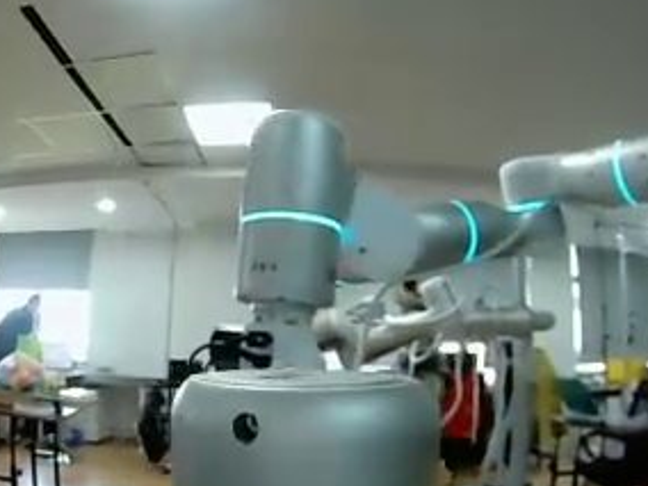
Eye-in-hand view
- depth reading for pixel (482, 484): 2.12 m
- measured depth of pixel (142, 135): 3.47 m
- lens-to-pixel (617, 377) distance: 3.79 m
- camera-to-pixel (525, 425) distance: 2.03 m
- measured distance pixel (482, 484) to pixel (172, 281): 3.74 m
